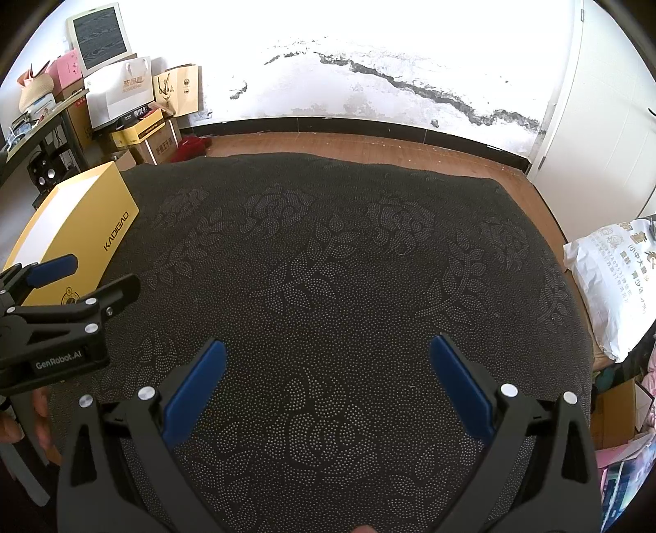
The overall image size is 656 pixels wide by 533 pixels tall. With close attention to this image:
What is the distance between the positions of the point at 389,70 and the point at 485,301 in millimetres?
1393

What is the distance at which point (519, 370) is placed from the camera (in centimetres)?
18.9

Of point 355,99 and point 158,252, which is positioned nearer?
point 158,252

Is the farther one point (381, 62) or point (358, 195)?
point (381, 62)

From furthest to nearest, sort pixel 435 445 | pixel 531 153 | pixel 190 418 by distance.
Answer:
pixel 531 153
pixel 435 445
pixel 190 418

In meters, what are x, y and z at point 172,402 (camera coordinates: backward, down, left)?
(-0.060, 0.043, 0.050)

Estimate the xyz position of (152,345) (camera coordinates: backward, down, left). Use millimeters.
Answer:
(-204, 80, 184)

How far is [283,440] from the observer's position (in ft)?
0.539

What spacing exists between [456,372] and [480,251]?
0.832 feet

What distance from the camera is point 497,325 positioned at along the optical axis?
0.221m

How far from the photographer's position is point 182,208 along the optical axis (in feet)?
1.069

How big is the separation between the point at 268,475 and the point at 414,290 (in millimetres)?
222

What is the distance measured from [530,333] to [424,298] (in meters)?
0.142

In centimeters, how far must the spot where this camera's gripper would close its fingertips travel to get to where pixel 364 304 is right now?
11.5

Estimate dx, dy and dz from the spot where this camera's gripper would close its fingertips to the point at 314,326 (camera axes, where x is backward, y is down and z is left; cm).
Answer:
(-9.7, 1.6, 1.5)

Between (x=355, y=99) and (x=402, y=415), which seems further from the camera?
(x=355, y=99)

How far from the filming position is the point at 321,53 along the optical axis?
3.289 ft

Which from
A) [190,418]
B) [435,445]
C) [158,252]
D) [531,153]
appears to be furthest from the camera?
[531,153]

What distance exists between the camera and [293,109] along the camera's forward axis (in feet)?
4.297

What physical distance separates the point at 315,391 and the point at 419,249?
0.193 m

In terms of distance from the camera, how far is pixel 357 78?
3.641 feet

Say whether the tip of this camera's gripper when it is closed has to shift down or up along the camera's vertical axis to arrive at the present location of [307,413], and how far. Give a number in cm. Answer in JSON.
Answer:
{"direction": "down", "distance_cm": 8.0}

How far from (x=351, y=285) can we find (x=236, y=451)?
192mm

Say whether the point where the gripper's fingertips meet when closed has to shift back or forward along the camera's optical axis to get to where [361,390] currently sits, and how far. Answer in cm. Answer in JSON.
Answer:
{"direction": "forward", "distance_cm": 6.1}

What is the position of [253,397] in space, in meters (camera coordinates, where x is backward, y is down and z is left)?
(-0.184, 0.109, 0.064)

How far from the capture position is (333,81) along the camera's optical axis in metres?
1.139

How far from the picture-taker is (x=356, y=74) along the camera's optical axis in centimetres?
108.6
